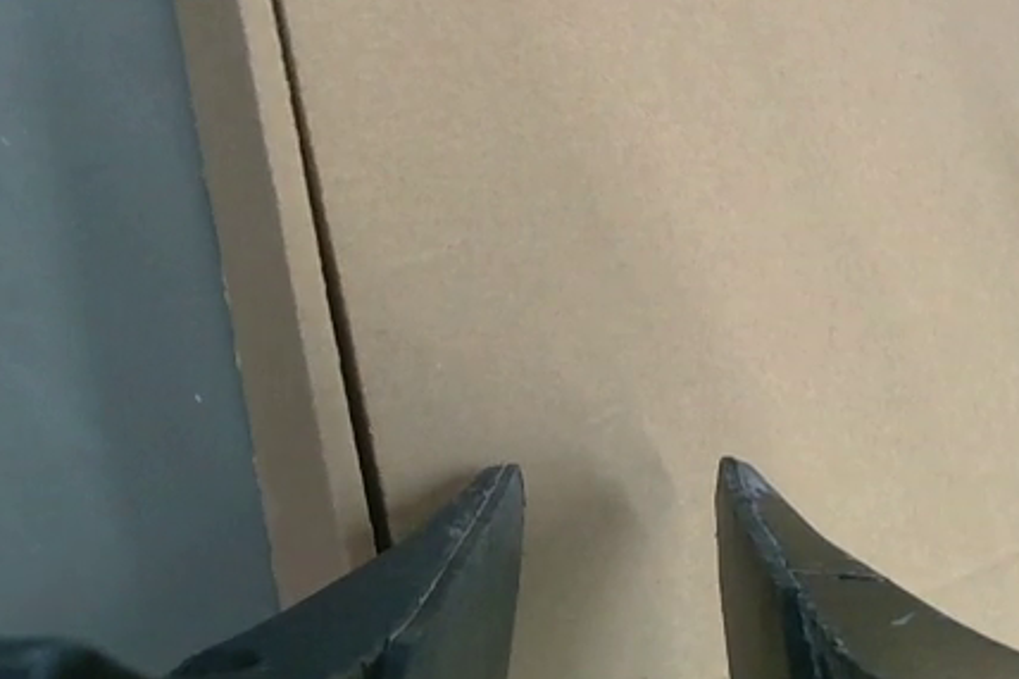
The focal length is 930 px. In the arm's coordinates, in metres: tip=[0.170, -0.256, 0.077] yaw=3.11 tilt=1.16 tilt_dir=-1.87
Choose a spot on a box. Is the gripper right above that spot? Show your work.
Box: at (655, 136)
Spot straight below the gripper: (580, 491)
Gap right in the picture ≈ 0.016 m
Gap up in the picture ≈ 0.069 m
Picture right, in the arm's axes = (cos(yaw), sin(yaw)) = (cos(3.11), sin(3.11)) = (-1.000, 0.032)
Picture up, in the arm's axes = (-sin(yaw), cos(yaw)) = (-0.032, -1.000)
Move = gap right × picture right + gap up × picture up = 0.016 × (-1.000, 0.032) + 0.069 × (-0.032, -1.000) = (-0.018, -0.068) m
Goal = tip + move = (0.170, -0.256) + (-0.018, -0.068) = (0.152, -0.324) m
Distance to move = √((-0.018)² + (-0.068)²) = 0.070 m
Lined up (within 0.02 m)? 0.070 ≥ 0.02, so no
